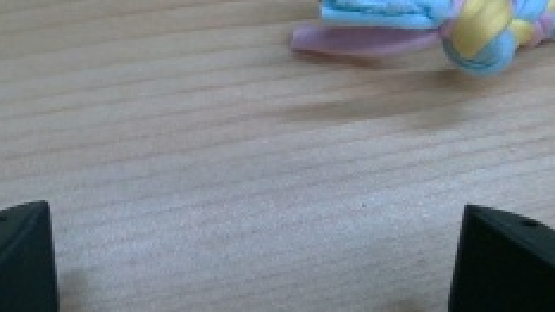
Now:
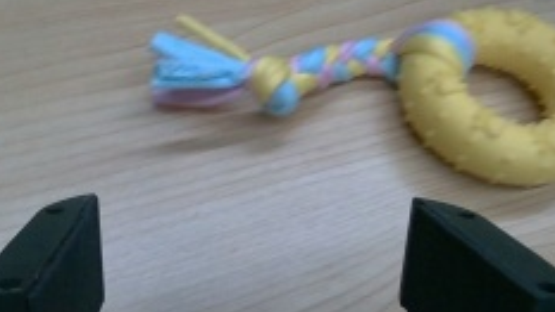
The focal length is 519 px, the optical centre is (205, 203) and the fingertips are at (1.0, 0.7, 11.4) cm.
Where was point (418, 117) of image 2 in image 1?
out of view
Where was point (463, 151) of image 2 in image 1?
out of view
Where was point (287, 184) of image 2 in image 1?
[484, 174]
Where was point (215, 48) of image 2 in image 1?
out of view
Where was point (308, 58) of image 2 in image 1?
out of view
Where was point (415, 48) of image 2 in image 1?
out of view
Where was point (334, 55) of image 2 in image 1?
out of view
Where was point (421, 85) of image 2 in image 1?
out of view
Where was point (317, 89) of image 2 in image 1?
[527, 45]
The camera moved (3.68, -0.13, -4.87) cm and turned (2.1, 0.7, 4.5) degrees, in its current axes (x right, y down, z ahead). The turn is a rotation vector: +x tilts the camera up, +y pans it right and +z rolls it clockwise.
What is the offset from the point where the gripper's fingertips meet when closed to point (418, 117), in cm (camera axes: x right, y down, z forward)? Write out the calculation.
Match in image 1: out of view, so can't triangulate
Depth: about 17.0 cm
Right of the camera = (x - centre x) * depth / focal length = (418 - 205) * 17.0 / 519 = 7.0 cm
Down from the camera = (y - centre y) * depth / focal length = (117 - 203) * 17.0 / 519 = -2.8 cm
From the fingertips = (right, down, depth) - fingertips = (7.0, -2.8, 17.0) - (1.0, 0.7, 11.4) = (6.0, -3.5, 5.6) cm
Is that point where the fingertips would close? no
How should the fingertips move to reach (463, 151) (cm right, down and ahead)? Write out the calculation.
Match in image 1: out of view, so can't triangulate
Depth: about 16.3 cm
Right of the camera = (x - centre x) * depth / focal length = (463 - 205) * 16.3 / 519 = 8.1 cm
Down from the camera = (y - centre y) * depth / focal length = (151 - 203) * 16.3 / 519 = -1.6 cm
From the fingertips = (right, down, depth) - fingertips = (8.1, -1.6, 16.3) - (1.0, 0.7, 11.4) = (7.1, -2.3, 4.9) cm
Is that point where the fingertips would close? no
